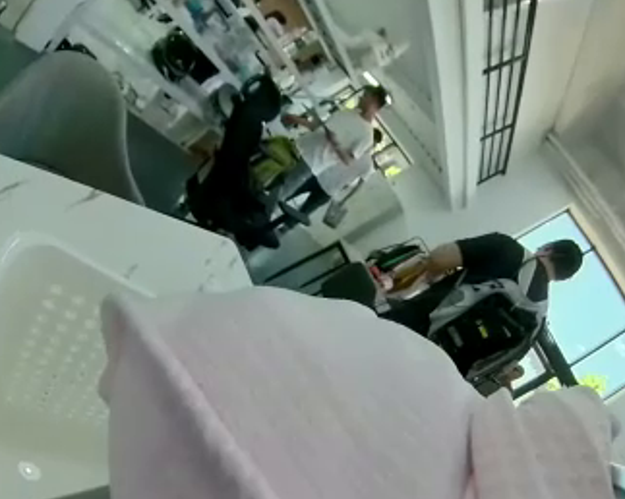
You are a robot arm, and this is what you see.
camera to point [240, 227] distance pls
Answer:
Estimated at 180.6 cm.
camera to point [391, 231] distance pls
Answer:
Estimated at 568.4 cm.
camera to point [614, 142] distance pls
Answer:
Estimated at 368.3 cm.
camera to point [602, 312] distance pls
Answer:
Estimated at 355.3 cm.
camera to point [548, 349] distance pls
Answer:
Estimated at 379.5 cm.
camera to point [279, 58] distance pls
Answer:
Estimated at 239.1 cm.
